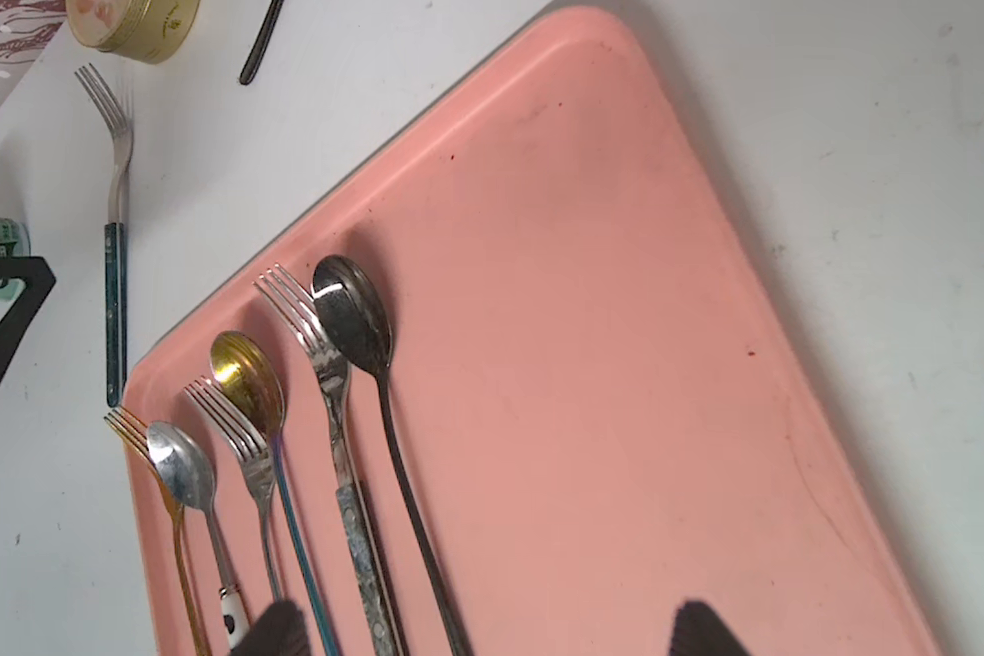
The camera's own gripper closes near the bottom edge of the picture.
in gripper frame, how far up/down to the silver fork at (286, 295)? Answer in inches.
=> down: 3.1in
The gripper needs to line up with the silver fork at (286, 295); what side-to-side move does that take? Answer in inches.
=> left: 4.0in
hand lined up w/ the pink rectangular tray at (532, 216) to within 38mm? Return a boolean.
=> true
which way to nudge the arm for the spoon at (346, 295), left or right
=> left
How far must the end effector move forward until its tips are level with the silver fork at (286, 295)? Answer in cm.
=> 22.9cm
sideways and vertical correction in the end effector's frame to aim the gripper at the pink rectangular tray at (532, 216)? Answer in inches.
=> right: 0.7in, then down: 0.8in
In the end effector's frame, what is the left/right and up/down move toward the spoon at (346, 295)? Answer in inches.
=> left: 2.5in, then down: 2.5in
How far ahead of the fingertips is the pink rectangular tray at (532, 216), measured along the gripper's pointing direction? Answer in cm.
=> 18.7cm
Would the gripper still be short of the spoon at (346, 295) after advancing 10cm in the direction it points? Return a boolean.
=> true
